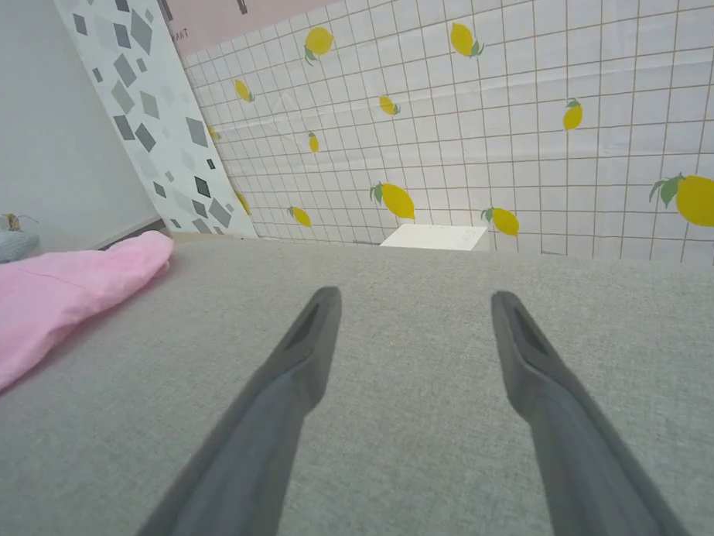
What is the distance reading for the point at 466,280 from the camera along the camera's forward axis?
25.5 centimetres

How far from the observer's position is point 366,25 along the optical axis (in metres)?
0.74

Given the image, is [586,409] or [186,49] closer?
[586,409]

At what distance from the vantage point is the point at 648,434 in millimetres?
127

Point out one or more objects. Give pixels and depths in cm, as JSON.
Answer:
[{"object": "lemon-patterned grid wall", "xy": [525, 126], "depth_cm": 66.3}, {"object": "white box", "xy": [433, 237], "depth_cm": 84.1}, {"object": "garment", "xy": [6, 321], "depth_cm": 29.4}]

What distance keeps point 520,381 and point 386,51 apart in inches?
31.50

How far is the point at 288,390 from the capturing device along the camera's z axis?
0.08 meters

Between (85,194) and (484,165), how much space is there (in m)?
1.79

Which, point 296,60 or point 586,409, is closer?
point 586,409

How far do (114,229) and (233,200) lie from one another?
94.1cm

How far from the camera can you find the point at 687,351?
15.4cm

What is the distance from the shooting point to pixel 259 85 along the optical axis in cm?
97.2

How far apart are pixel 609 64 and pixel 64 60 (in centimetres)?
201.4

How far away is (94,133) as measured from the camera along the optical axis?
1.78m

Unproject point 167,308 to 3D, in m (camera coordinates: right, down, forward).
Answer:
(-0.155, 0.033, 0.331)

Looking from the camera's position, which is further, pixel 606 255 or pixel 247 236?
pixel 247 236

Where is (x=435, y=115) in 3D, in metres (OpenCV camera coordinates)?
(0.157, -0.305, 0.752)

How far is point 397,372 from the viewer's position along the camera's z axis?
0.19m
